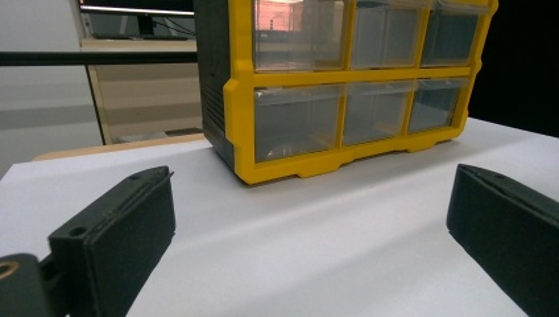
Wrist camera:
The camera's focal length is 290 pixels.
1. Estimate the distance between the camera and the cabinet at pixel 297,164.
Somewhere near 324 millimeters.
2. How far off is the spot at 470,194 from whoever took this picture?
82 millimeters, roughly.
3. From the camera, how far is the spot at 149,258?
Looks like 77 millimeters.
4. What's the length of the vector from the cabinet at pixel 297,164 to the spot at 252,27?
~149 millimeters
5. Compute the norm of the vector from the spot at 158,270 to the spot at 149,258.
I'd say 144 millimeters.
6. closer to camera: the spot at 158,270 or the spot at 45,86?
It's the spot at 158,270.
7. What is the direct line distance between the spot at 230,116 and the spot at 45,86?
Just about 1275 millimeters.
